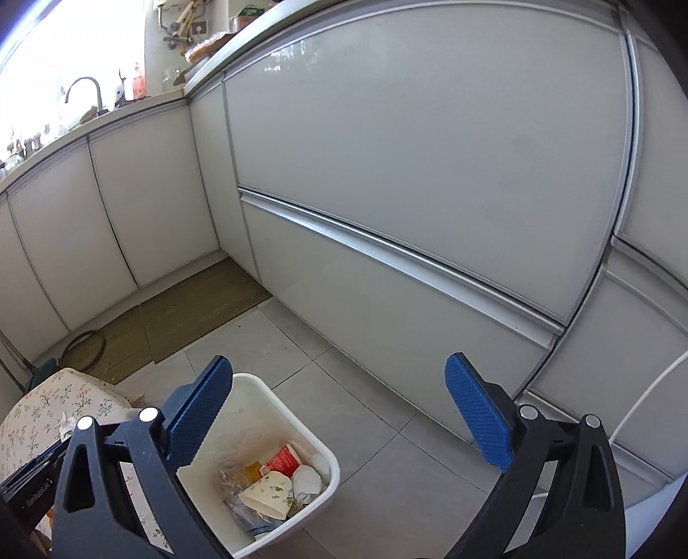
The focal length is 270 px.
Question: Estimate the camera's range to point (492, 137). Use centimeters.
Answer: The camera is 18 centimeters from point (492, 137).

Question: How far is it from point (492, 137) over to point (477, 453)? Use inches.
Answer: roughly 24 inches

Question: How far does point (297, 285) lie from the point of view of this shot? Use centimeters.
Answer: It's roughly 63 centimeters from the lens.

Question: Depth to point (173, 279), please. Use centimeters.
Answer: Its depth is about 98 centimeters.

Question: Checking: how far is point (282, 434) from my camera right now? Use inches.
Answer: Its depth is about 17 inches.

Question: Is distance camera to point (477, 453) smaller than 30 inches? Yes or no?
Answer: Yes

